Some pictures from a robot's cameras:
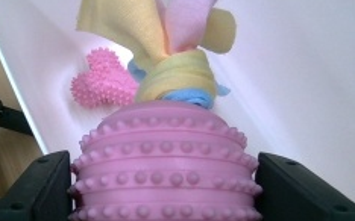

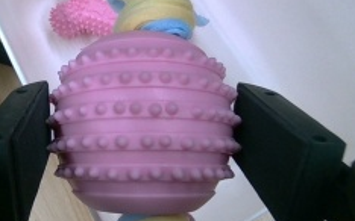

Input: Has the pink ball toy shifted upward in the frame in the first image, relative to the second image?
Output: No.
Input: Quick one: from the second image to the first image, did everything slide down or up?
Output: Down.
